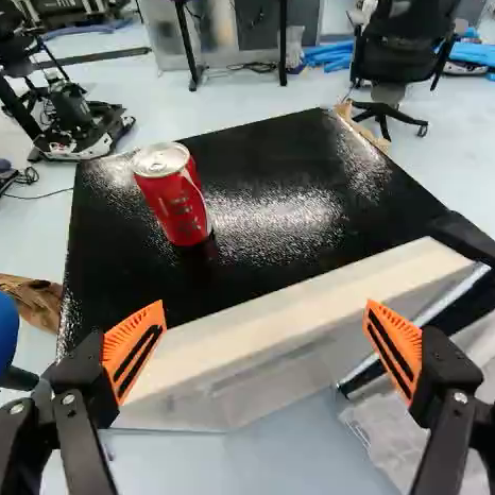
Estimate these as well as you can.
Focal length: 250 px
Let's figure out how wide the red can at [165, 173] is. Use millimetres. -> approximately 54 mm
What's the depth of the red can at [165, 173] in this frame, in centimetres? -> approximately 22.7 cm
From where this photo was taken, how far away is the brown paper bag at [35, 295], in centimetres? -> approximately 86.7 cm
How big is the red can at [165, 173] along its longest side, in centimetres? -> approximately 11.4 cm
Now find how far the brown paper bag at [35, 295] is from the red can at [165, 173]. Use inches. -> approximately 38.4 in
